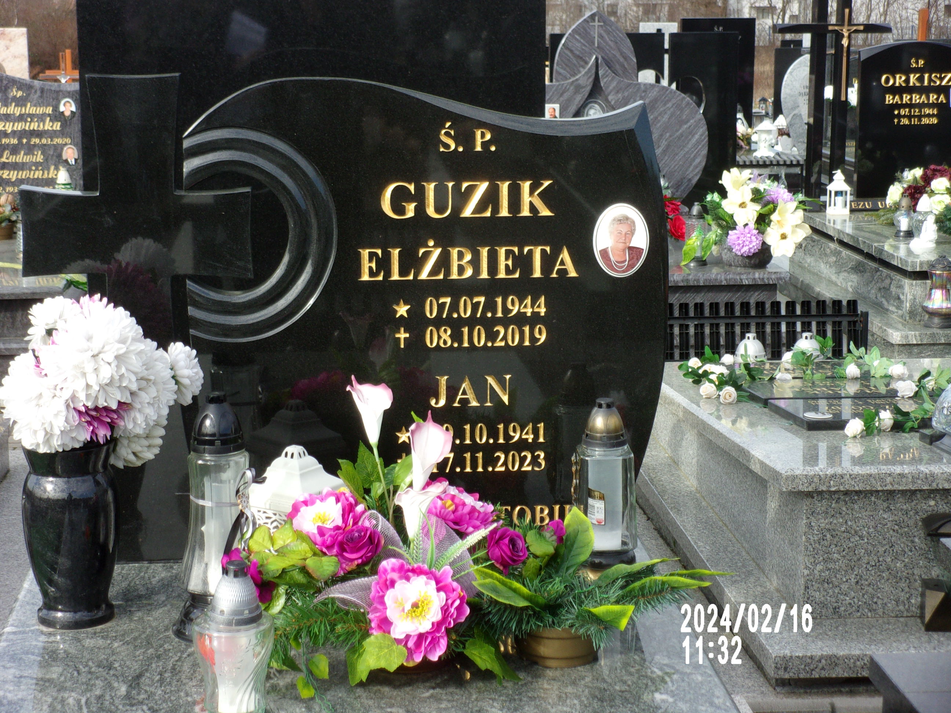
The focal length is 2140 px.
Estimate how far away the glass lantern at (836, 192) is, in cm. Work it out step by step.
Opposite edges: (839, 170), (837, 215)
True size ≈ 21.0 cm
Size in the image = √((839 − 837)² + (215 − 170)²) = 45 px
Distance from the camera = focal length × true size ÷ size in the image = 2140 × 21.0 ÷ 45 = 998.7 cm
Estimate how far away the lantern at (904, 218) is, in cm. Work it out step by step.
Opposite edges: (903, 194), (903, 238)
True size ≈ 18.4 cm
Size in the image = 238 − 194 = 44 px
Distance from the camera = focal length × true size ÷ size in the image = 2140 × 18.4 ÷ 44 = 894.9 cm
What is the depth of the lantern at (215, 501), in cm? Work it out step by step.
Opposite edges: (215, 391), (191, 641)
True size ≈ 35.8 cm
Size in the image = √((215 − 191)² + (641 − 391)²) = 251 px
Distance from the camera = focal length × true size ÷ size in the image = 2140 × 35.8 ÷ 251 = 305.2 cm
